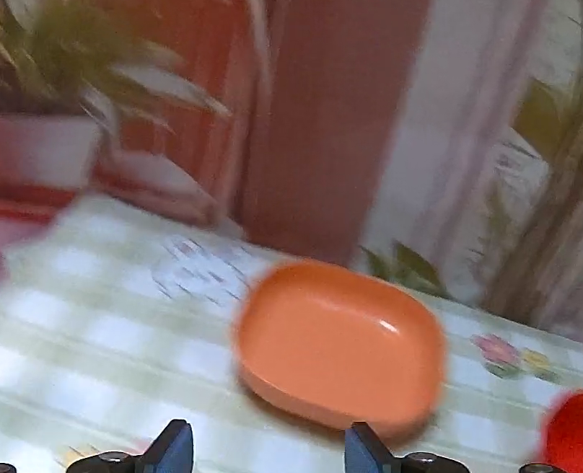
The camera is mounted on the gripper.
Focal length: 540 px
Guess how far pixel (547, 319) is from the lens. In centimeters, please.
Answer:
roughly 49.2 centimeters
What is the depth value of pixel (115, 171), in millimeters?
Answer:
roughly 475 millimeters
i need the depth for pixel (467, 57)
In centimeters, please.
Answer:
roughly 37.5 centimeters
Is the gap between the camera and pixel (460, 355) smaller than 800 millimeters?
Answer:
yep
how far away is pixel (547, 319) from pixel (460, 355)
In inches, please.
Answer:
roughly 6.3 inches
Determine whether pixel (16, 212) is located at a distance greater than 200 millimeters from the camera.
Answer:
yep
